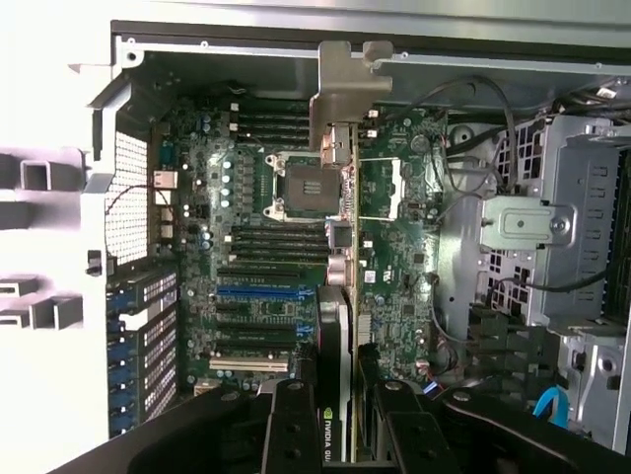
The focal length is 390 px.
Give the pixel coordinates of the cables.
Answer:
(510, 126)

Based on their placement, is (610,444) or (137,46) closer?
(137,46)

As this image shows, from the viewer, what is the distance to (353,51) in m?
0.27

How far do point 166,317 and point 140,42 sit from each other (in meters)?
0.25

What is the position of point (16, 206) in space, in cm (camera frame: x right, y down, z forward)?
(-32.5, -3.8, 41.9)

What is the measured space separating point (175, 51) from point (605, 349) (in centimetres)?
41.1

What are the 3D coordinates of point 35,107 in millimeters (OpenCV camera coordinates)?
(-312, -150, 428)

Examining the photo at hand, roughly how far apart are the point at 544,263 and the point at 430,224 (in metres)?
0.12

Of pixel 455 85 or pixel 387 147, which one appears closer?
pixel 455 85

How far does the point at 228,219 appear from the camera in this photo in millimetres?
425

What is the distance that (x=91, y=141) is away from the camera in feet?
0.93

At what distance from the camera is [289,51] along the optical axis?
0.27m

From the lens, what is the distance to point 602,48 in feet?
0.90

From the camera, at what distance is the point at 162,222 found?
0.41 metres

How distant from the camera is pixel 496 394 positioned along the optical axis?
37.1 centimetres

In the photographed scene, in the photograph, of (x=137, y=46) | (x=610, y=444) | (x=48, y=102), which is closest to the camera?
(x=137, y=46)

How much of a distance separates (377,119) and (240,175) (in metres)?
0.16

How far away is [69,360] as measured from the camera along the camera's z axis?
0.46 m
